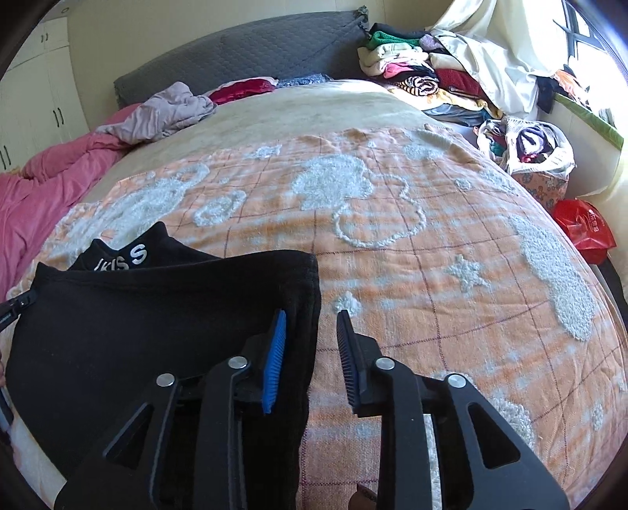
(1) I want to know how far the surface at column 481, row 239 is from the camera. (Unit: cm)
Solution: Somewhere near 17 centimeters.
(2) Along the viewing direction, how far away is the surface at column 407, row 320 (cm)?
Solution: I'd say 14 centimeters.
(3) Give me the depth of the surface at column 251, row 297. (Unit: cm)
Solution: The surface at column 251, row 297 sits about 14 centimeters away.
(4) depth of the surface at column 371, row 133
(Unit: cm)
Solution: That's 37 centimeters.
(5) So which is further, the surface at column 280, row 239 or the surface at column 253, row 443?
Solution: the surface at column 280, row 239
